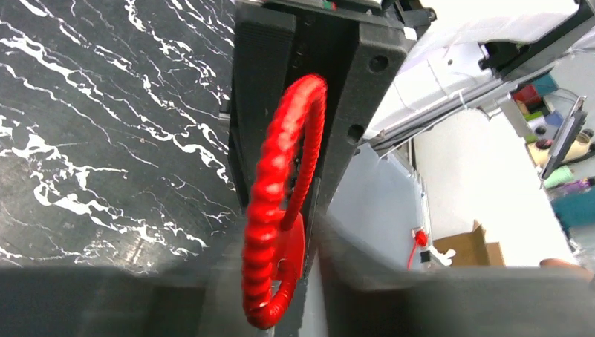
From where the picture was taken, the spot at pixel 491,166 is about 2.600 meters away.
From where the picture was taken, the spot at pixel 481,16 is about 0.285 meters away.
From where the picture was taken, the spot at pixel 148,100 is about 0.427 meters away.
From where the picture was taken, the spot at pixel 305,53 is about 0.140 meters away.
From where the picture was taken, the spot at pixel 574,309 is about 0.032 meters away.
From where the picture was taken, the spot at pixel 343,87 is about 0.135 meters away.
